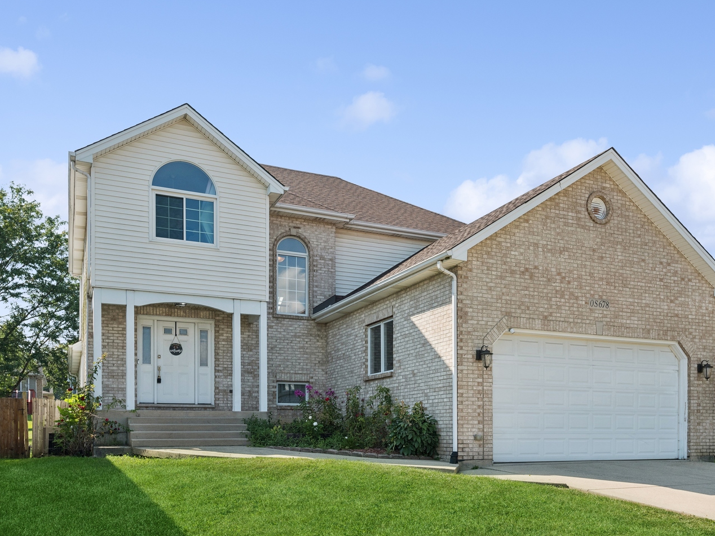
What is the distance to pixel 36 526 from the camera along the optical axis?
23.9 feet

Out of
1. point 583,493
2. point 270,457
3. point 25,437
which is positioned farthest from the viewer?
point 25,437

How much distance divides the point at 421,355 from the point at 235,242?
553 cm

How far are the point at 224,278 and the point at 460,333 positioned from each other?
6.32 metres

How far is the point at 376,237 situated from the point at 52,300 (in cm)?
2099

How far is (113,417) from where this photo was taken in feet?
49.6

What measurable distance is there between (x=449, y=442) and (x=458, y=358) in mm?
1464

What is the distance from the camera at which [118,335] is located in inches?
647

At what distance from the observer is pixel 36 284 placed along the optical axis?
34649mm

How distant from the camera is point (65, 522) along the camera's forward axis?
7.46m

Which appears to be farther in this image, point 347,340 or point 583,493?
point 347,340

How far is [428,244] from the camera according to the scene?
2092cm

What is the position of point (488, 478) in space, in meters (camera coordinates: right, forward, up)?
(1.76, 9.83, -2.83)

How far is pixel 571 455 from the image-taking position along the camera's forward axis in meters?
13.7

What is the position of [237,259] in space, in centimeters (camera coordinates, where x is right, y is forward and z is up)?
(-274, 1703, 19)

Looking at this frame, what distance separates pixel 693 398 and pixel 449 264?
604 centimetres

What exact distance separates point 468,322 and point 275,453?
4.10 metres

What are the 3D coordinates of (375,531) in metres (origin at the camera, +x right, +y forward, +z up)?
(0.17, 6.97, -2.50)

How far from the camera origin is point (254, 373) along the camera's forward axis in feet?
58.6

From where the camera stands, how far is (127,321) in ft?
51.8

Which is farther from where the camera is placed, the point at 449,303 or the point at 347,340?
the point at 347,340

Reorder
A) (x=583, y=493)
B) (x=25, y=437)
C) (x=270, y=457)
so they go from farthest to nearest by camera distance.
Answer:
1. (x=25, y=437)
2. (x=270, y=457)
3. (x=583, y=493)
